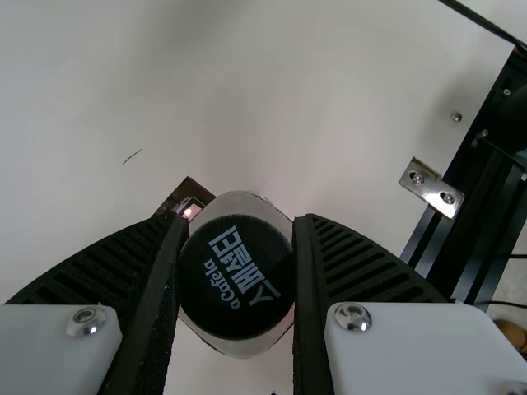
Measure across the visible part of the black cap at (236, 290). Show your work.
True size ≈ 3.9 cm
Edges: (233, 216), (238, 339)
Apparent size = √((238 - 233)² + (339 - 216)²) = 123 px
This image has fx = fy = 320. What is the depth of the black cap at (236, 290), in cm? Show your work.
Depth = focal length × true size / apparent size = 320 × 3.9 / 123 = 10.1 cm
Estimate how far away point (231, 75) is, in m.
0.362
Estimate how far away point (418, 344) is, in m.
0.061
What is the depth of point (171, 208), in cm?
31.6
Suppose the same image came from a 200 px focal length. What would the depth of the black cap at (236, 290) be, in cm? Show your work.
Depth = focal length × true size / apparent size = 200 × 3.9 / 123 = 6.3 cm
